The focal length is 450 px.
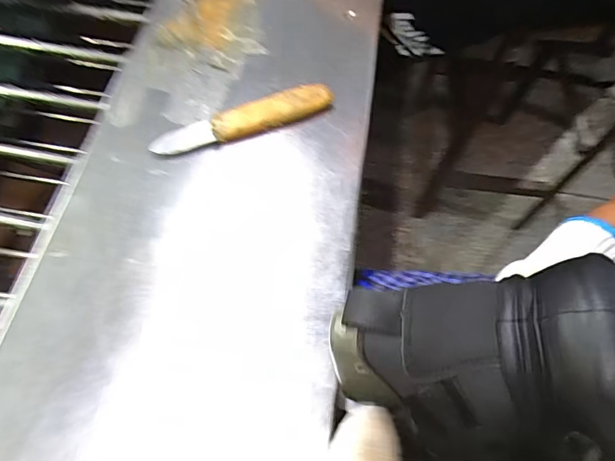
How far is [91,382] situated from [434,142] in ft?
3.890

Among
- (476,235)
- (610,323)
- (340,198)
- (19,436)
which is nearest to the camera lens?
(610,323)

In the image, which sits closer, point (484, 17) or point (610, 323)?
point (610, 323)

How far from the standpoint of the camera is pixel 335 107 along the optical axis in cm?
41.5

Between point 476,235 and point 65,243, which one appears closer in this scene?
point 65,243

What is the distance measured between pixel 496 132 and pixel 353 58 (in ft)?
3.633

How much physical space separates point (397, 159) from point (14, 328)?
3.655ft

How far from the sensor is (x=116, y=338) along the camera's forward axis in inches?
11.91

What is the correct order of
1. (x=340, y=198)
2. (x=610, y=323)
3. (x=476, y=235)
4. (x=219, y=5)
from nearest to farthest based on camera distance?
(x=610, y=323)
(x=340, y=198)
(x=219, y=5)
(x=476, y=235)

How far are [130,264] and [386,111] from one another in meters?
1.184

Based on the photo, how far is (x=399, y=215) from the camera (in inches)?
47.57

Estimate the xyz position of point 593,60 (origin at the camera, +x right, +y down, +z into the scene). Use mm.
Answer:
(814, -488, 1358)

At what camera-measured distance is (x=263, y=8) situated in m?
0.470

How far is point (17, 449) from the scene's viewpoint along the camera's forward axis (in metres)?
0.266

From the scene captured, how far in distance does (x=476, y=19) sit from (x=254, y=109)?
1.557ft

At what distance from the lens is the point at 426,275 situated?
53.8 centimetres

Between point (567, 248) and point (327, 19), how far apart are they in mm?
319

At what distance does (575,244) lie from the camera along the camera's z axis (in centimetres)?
36.7

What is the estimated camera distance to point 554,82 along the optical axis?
1377 millimetres

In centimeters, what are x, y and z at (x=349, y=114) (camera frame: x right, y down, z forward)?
(3.8, -10.6, 41.7)

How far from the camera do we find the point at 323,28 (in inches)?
18.82

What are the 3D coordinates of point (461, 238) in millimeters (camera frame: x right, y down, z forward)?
(393, 19, 1192)

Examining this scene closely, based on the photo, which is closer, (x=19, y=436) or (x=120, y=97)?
(x=19, y=436)
